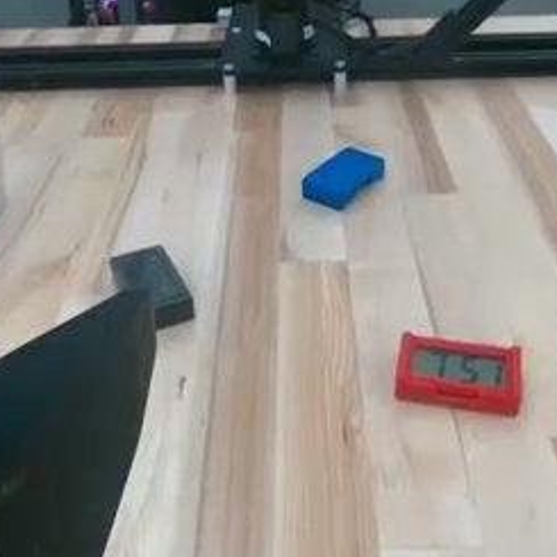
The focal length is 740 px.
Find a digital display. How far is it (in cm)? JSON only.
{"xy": [439, 364], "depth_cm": 38.7}
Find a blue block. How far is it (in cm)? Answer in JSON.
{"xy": [353, 169], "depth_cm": 55.9}
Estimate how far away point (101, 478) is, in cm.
8.5
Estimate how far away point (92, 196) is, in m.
0.562
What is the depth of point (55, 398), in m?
0.072
